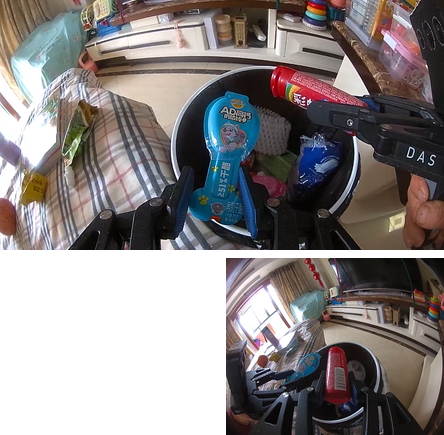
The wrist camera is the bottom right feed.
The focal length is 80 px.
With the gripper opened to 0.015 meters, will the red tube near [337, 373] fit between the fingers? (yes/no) no
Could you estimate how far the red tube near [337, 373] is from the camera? Approximately 10.0 centimeters.
